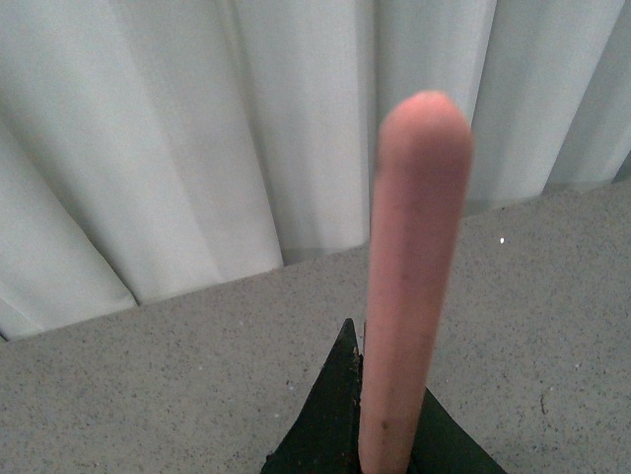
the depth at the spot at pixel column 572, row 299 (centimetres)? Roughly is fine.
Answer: 38 centimeters.
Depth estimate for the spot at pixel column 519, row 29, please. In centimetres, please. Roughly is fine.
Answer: 38 centimeters.
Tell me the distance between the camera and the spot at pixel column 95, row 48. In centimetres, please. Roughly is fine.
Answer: 25 centimeters.
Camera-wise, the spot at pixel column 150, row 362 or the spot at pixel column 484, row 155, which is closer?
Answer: The spot at pixel column 150, row 362.
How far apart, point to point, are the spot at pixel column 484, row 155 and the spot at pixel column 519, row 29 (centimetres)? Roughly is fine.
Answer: 15 centimeters.
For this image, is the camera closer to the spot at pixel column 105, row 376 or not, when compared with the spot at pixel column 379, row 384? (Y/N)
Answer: N.
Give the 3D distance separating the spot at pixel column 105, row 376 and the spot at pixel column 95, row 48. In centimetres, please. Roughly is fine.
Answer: 29 centimeters.
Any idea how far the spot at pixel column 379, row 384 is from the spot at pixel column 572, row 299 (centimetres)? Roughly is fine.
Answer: 40 centimeters.
